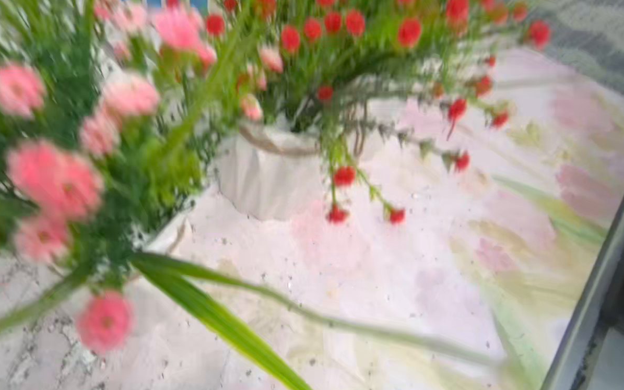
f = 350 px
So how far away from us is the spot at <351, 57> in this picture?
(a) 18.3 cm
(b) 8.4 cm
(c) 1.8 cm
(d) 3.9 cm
a

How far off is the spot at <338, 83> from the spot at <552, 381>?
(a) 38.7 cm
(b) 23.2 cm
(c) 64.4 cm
b

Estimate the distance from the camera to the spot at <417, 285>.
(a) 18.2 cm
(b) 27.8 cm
b

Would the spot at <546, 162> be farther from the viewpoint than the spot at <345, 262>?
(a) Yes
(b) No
a

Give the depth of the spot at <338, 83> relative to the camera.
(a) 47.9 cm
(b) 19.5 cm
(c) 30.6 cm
b

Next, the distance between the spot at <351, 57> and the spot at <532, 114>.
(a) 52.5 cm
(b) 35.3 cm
b

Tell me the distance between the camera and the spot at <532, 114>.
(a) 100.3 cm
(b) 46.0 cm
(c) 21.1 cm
b

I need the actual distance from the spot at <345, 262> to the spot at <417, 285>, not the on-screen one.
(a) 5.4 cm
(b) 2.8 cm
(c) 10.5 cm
a

